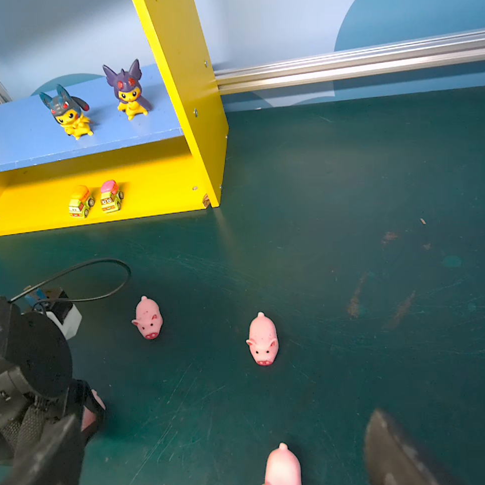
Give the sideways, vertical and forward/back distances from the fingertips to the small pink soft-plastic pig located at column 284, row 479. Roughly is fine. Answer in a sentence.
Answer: The small pink soft-plastic pig located at column 284, row 479 is 60mm right, 212mm down and 114mm forward.
